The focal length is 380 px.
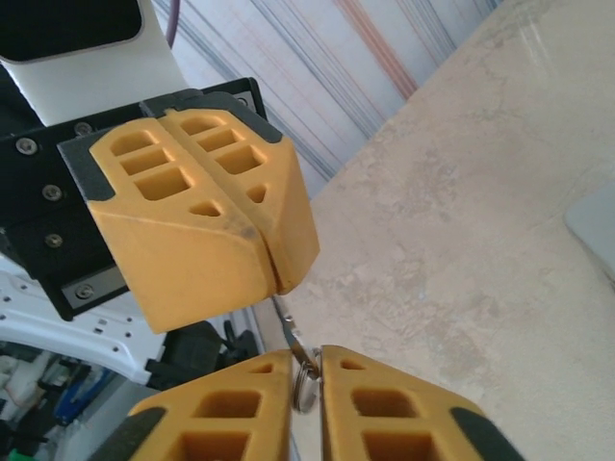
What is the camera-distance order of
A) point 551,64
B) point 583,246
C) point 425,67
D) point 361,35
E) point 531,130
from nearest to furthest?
point 583,246 < point 531,130 < point 551,64 < point 361,35 < point 425,67

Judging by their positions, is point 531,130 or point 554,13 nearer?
point 531,130

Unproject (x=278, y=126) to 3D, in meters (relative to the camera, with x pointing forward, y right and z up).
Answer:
(0.694, -0.053, 0.191)

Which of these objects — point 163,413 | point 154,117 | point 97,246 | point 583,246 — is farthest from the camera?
point 583,246

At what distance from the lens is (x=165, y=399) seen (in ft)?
0.220

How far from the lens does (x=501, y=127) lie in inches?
18.85

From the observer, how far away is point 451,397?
0.223 ft

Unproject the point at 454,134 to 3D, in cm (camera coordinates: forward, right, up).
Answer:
(53.2, 20.8, 13.6)

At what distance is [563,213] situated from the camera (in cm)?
35.9

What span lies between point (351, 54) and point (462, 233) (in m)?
0.417

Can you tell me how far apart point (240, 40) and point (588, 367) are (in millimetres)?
616

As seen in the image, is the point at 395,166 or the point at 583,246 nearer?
the point at 583,246

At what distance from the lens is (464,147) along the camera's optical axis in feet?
1.653

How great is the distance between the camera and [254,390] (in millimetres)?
72

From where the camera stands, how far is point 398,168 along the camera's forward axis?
0.576 metres

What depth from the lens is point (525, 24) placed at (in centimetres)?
56.7

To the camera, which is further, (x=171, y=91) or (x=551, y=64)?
(x=551, y=64)

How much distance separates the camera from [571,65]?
45.9cm

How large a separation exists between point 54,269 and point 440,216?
1.378 feet

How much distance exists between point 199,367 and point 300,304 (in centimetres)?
17.4

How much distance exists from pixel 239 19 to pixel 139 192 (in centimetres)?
61.6

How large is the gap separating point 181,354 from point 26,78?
0.363m

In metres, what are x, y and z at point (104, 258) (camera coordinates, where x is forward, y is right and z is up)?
(0.137, -0.074, -0.010)
